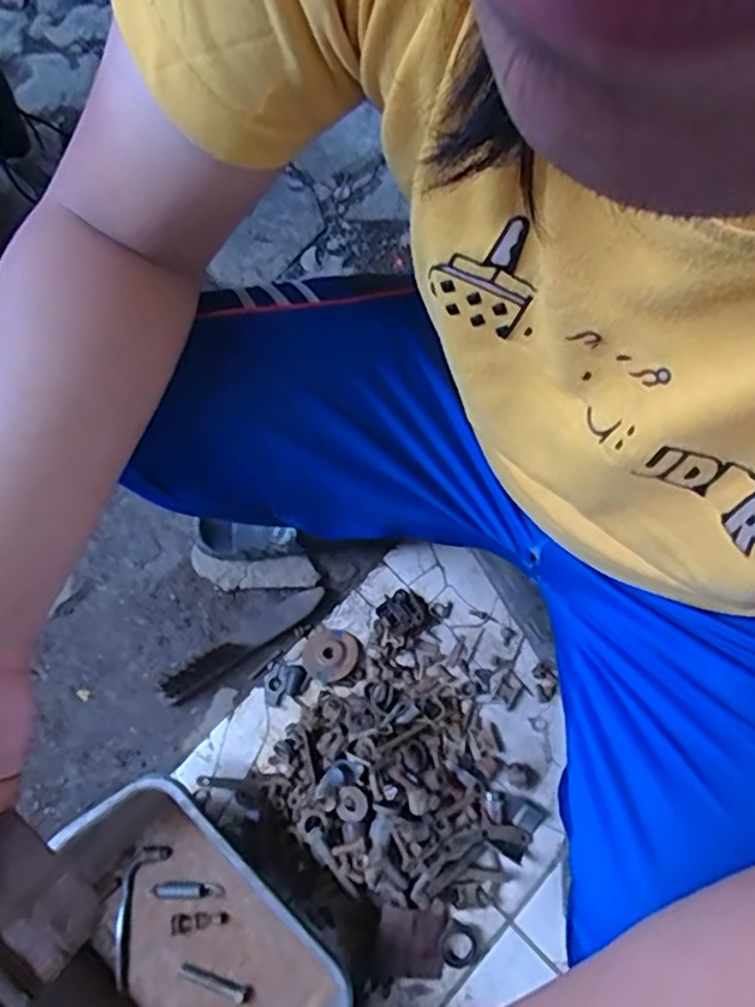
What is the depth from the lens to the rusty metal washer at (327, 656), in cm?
87.4
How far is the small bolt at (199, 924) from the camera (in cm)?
77.4
